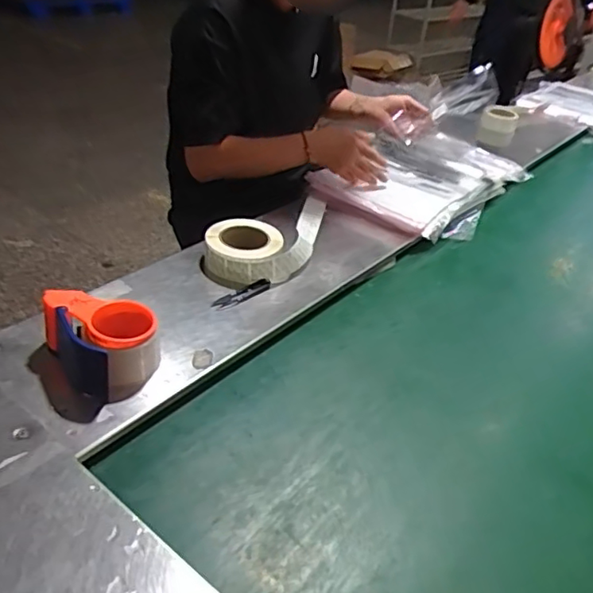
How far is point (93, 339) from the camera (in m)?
0.67
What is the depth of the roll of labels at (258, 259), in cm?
100.0
